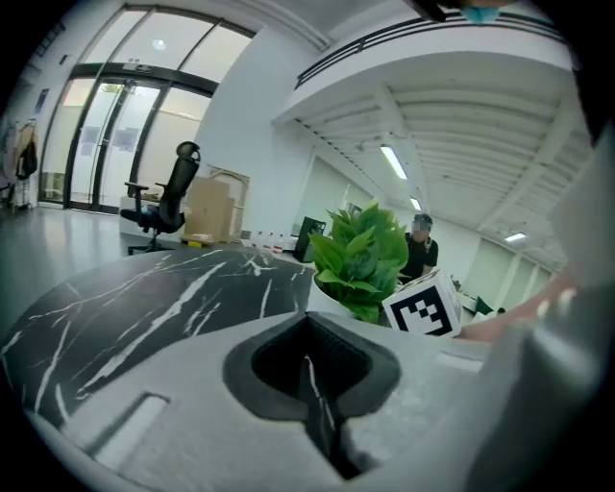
Q: Would the point at column 263, row 127 be farther from the viewpoint than the point at column 425, row 240? Reply YES or NO.
A: YES
Q: Point to a person, then give the depth in m. (Use "none" if it's out of view.)
A: column 421, row 251, 1.27m
